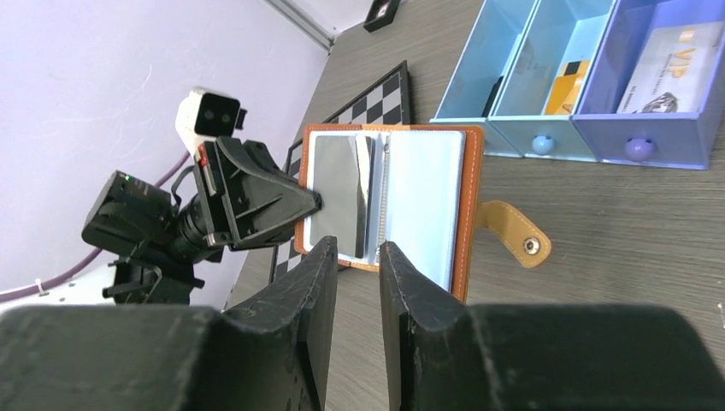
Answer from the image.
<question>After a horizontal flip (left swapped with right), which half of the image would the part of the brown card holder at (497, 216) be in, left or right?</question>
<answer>Left.</answer>
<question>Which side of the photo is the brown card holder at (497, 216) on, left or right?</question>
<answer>Right.</answer>
